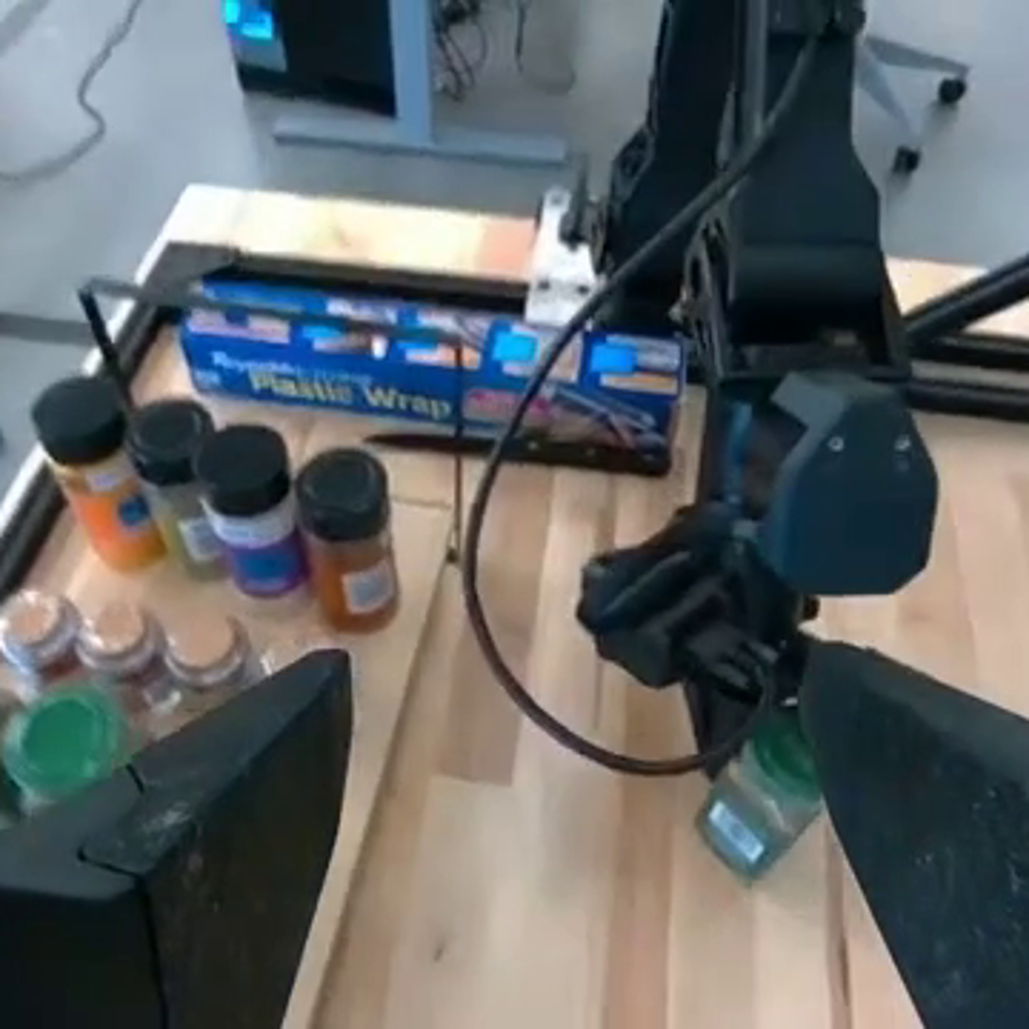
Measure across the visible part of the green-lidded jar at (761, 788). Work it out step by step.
Physical span ≈ 4.3 cm
Edge pixels: (732, 762), (804, 828)
Span in the image = sqrt((804 - 732)^2 + (828 - 762)^2) = 98 px
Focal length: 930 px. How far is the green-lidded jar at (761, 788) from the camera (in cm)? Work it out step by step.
Distance from the camera = focal length * physical span / span in the image = 930 * 4.3 / 98 = 40.8 cm
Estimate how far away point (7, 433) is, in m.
1.695
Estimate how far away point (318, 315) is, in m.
0.621
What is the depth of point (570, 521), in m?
0.609
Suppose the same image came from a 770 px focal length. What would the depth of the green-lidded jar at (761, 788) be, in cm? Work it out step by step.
Distance from the camera = focal length * physical span / span in the image = 770 * 4.3 / 98 = 33.8 cm
